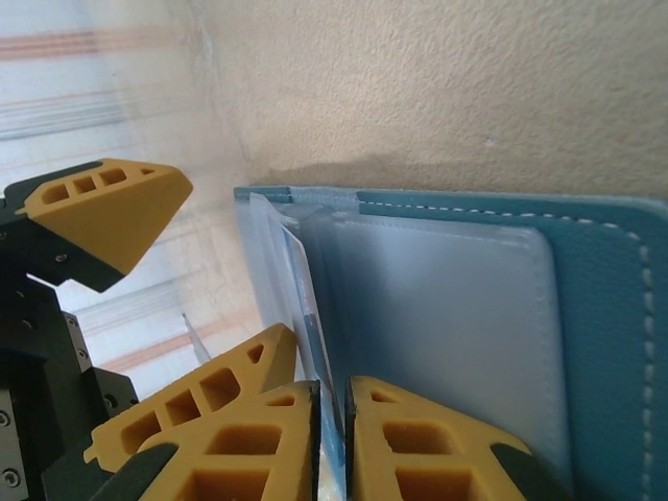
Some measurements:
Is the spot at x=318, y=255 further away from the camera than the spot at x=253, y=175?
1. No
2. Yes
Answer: 1
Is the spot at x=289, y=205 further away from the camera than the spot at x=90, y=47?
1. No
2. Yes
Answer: 1
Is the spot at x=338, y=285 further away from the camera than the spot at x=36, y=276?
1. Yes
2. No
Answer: 2
